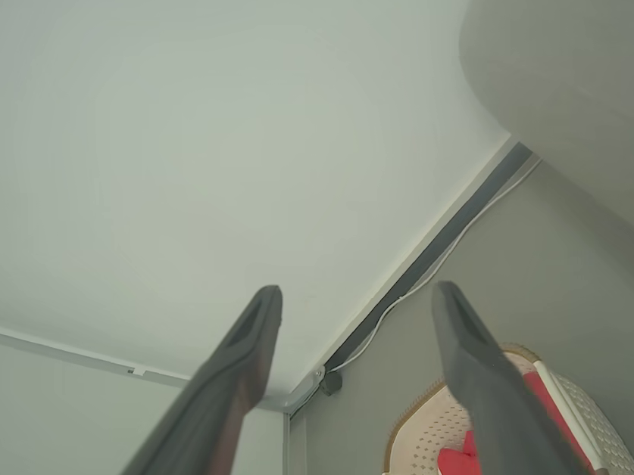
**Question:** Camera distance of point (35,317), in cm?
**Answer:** Close to 89.7cm.

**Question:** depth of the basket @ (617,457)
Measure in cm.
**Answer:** I'd estimate 31.4cm.

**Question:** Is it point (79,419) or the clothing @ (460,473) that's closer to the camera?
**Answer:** the clothing @ (460,473)

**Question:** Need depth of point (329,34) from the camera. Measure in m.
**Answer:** Roughly 0.616m.

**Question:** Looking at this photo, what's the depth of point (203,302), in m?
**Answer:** 0.918m.

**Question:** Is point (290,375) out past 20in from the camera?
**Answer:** yes

